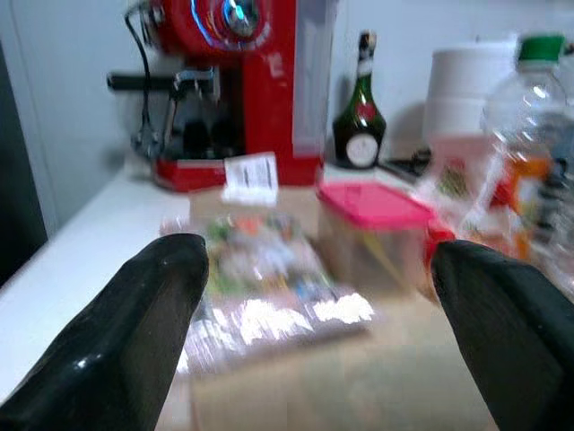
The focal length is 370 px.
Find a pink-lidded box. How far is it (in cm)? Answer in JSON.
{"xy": [373, 228], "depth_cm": 23.7}
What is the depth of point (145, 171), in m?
0.599
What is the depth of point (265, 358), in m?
0.199
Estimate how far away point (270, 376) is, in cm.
19.7
